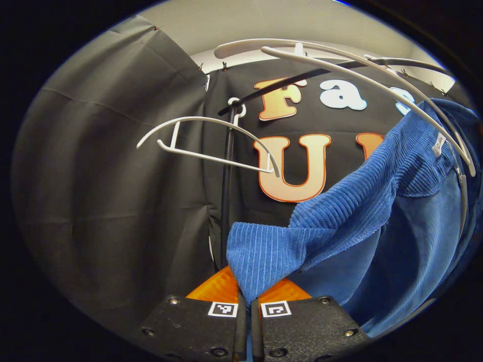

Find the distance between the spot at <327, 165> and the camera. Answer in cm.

52.6 cm.

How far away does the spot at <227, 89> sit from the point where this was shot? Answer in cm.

76.9 cm.

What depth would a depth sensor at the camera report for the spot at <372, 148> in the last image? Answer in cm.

44.7 cm.

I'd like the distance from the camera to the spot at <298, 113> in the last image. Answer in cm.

59.4 cm.

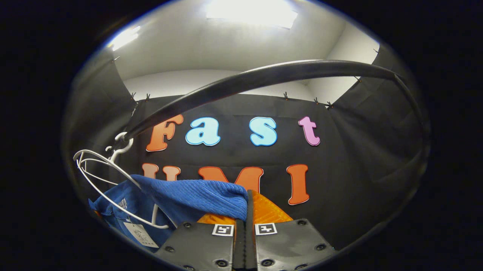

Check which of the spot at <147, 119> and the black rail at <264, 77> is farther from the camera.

The spot at <147, 119>.

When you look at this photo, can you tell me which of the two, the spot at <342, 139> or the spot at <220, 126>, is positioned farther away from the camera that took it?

The spot at <342, 139>.

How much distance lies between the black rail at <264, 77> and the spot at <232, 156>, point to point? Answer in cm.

59.8 cm.

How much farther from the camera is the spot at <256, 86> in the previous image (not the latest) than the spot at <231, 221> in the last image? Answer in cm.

62.1 cm.

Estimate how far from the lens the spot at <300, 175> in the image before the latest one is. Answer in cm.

56.6 cm.

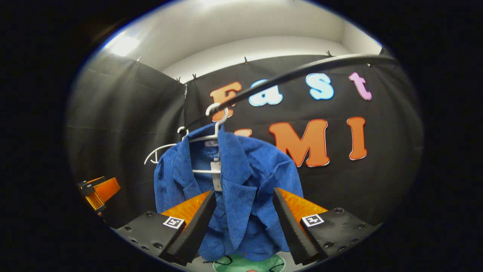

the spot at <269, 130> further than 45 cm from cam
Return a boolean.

True

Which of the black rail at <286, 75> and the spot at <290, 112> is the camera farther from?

The spot at <290, 112>.

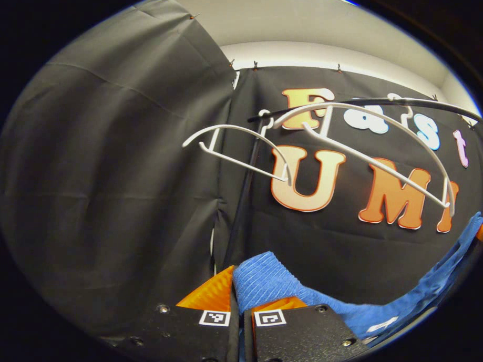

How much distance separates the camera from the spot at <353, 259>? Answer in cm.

49.9 cm.

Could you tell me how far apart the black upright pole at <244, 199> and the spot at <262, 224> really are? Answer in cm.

34.8 cm.

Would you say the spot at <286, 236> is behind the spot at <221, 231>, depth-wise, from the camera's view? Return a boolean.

False

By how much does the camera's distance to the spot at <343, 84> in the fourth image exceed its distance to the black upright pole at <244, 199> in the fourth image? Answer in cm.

22.0 cm.

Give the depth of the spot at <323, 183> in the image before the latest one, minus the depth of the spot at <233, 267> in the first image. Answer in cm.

45.3 cm.

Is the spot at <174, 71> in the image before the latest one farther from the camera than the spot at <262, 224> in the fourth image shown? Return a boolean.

True

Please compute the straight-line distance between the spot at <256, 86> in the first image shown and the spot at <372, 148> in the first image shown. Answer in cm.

64.2 cm.

